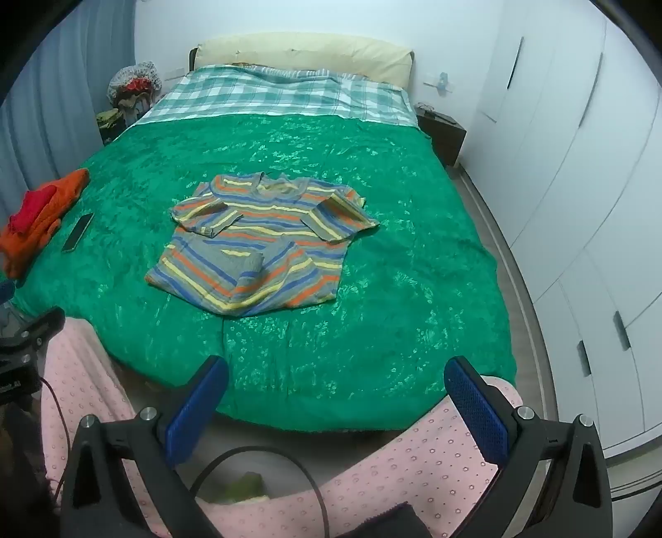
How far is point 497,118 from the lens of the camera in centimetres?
131.1

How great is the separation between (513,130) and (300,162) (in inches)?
62.62

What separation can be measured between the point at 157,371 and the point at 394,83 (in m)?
2.033

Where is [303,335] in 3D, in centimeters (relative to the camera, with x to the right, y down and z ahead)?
(-4.1, 8.0, 35.9)

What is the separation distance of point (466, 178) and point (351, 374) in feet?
6.892

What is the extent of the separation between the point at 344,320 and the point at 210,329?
0.670 ft

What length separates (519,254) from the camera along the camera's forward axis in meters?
1.212

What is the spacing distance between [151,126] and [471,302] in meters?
1.703

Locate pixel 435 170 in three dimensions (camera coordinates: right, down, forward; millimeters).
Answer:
(346, -365, 731)

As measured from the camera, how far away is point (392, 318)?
1.269 ft

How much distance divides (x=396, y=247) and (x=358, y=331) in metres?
0.200

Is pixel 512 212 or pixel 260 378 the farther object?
pixel 512 212

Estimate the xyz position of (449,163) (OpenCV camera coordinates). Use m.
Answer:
(0.964, -0.954, 1.736)

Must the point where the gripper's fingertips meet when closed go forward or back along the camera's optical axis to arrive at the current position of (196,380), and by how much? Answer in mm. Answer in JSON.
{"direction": "back", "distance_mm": 41}

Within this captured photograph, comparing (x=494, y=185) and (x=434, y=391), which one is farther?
(x=494, y=185)

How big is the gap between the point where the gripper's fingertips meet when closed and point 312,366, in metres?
0.222

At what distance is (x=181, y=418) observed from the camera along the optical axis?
0.066 meters

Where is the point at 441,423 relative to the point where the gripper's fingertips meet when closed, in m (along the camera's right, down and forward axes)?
(0.131, 0.135, 0.117)

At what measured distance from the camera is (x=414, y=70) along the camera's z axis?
4.735 ft

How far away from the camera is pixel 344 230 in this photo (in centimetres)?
49.0

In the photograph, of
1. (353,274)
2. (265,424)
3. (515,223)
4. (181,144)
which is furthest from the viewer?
(515,223)

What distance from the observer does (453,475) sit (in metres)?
0.173

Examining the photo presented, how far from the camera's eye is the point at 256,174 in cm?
60.0

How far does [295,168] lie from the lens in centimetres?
64.8

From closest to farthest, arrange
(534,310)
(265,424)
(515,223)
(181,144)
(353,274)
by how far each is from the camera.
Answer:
1. (265,424)
2. (353,274)
3. (181,144)
4. (534,310)
5. (515,223)

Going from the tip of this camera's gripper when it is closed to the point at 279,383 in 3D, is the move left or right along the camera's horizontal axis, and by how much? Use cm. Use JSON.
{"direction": "left", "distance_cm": 7.1}
